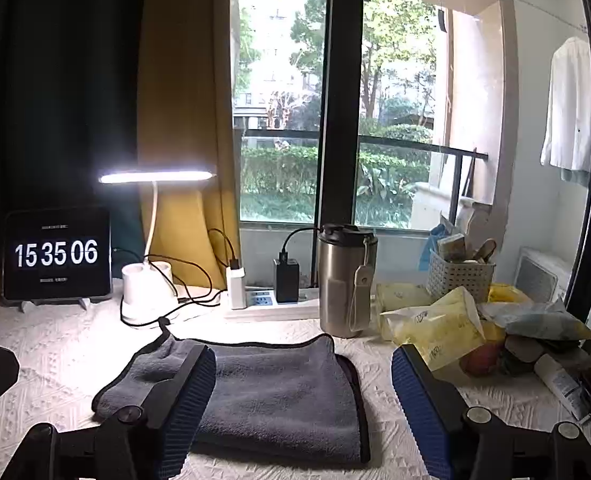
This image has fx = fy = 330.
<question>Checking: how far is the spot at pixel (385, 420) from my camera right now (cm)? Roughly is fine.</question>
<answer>31 centimeters</answer>
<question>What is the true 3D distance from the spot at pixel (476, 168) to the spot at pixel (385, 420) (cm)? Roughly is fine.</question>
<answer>238 centimeters</answer>
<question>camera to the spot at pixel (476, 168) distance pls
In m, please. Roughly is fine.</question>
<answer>2.19 meters</answer>
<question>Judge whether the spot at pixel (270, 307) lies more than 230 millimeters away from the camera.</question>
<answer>yes</answer>
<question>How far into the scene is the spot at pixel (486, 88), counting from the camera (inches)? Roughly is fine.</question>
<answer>77 inches</answer>
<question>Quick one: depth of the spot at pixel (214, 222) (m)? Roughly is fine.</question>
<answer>0.56 meters</answer>
